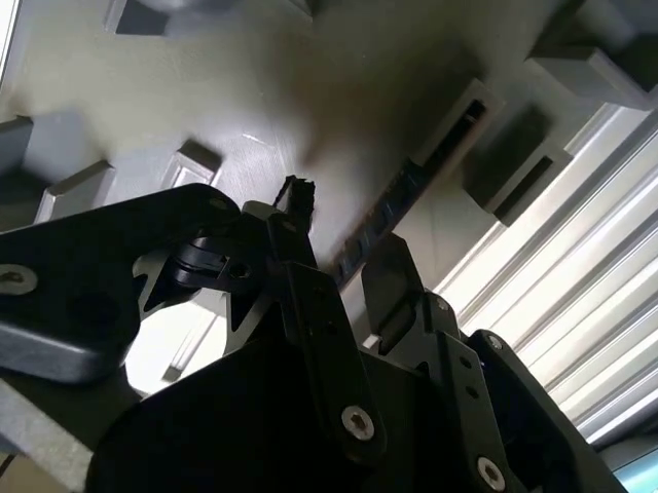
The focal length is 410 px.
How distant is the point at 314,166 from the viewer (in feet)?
0.576

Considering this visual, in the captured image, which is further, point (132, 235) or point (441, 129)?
point (441, 129)

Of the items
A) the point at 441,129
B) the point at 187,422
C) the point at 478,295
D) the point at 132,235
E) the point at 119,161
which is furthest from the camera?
the point at 478,295

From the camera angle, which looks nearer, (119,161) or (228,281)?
(228,281)

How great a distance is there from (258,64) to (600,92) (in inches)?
4.88

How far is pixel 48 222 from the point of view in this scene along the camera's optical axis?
75 millimetres

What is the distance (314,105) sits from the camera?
16.4 cm

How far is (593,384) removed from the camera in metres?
0.247

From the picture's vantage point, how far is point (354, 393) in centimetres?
6.9

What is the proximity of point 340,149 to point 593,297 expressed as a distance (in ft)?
0.526

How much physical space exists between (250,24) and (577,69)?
11.6 centimetres

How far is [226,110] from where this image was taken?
164mm

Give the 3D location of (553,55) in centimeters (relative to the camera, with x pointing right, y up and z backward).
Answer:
(8.1, 6.8, -14.4)

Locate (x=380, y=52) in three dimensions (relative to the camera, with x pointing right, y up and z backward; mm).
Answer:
(20, 74, -156)

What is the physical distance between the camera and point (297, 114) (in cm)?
16.5

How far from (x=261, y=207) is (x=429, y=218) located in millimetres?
91

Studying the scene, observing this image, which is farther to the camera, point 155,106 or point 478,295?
point 478,295

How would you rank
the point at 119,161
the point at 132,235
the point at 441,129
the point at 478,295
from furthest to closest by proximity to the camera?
the point at 478,295 > the point at 119,161 > the point at 441,129 > the point at 132,235

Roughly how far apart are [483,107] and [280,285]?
0.102m

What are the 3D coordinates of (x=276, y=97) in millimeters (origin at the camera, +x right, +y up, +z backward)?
(-21, 59, -162)

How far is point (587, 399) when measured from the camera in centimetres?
25.2

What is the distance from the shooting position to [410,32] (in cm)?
15.3

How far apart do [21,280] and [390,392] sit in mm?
67
